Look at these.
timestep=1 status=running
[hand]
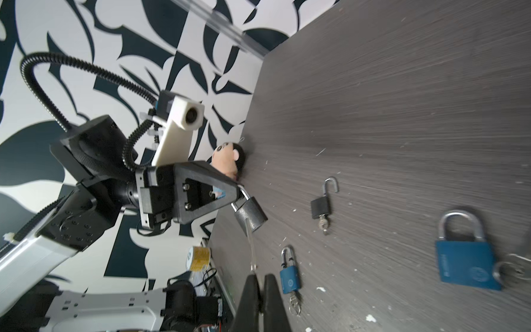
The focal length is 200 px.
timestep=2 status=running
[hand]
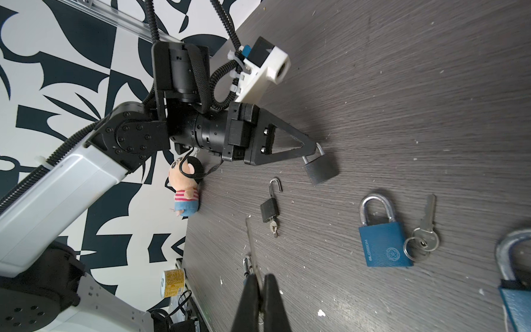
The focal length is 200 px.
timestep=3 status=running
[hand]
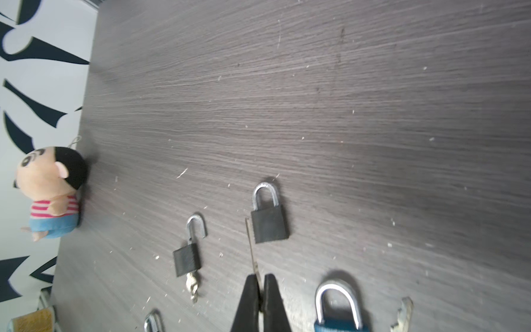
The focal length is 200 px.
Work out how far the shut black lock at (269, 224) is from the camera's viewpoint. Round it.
0.18m

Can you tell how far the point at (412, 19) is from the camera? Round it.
0.15m

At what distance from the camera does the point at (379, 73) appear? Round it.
0.16m

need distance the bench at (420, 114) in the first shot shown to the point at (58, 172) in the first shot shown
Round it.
0.85m

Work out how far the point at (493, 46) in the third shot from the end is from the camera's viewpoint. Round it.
0.22m

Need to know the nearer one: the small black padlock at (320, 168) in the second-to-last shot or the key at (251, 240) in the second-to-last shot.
the small black padlock

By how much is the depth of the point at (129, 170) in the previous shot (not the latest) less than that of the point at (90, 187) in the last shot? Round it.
0.17m

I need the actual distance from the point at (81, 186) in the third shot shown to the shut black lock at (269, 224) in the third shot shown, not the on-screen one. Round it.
0.50m

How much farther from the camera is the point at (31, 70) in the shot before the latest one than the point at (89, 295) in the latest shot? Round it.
0.16m

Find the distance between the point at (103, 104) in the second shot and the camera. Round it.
0.62m

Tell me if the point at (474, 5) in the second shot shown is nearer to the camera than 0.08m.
no

